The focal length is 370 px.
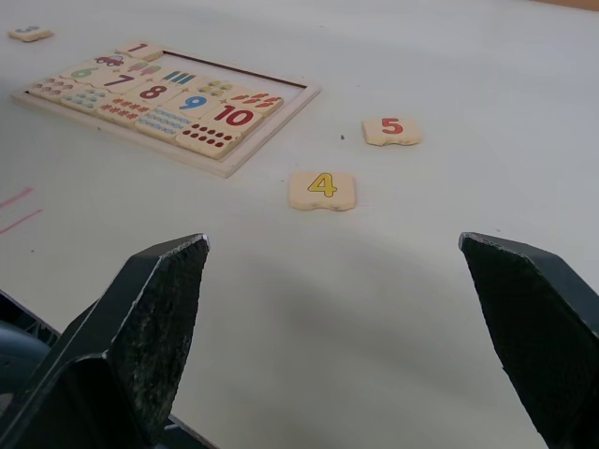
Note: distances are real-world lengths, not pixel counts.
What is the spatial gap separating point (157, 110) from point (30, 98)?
0.108m

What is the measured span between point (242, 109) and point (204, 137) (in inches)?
1.77

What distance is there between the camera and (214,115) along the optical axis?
27.4 cm

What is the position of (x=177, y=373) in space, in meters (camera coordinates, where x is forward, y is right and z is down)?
(0.078, -0.025, 0.032)

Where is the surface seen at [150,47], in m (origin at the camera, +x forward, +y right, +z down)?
(0.360, -0.145, -0.175)

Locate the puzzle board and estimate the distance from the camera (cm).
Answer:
[270,128], 26.8 cm

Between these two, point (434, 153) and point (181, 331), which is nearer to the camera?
point (181, 331)

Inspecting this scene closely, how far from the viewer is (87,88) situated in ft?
0.972

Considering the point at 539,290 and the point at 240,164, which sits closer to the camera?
the point at 539,290

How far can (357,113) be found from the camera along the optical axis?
0.291 metres

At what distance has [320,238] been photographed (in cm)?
19.5

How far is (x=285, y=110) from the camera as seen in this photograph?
0.944ft

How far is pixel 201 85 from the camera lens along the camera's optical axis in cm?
30.7

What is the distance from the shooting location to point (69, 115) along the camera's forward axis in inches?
10.67

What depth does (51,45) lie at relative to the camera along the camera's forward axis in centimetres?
36.4

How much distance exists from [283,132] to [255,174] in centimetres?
5.2

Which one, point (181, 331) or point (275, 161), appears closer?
point (181, 331)

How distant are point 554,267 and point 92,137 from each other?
274mm
